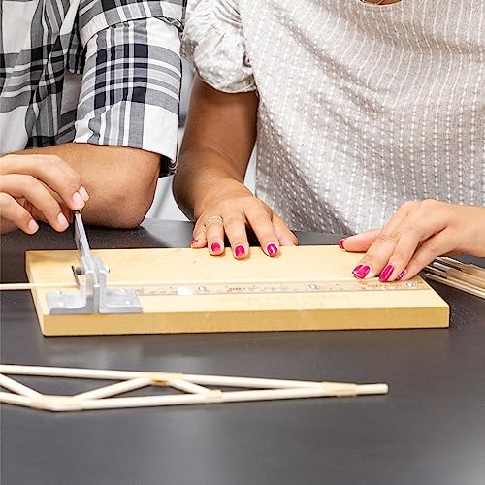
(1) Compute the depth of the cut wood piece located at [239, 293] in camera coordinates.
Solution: About 1.48 m.
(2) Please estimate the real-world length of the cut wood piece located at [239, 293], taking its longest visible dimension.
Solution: About 0.36 m.
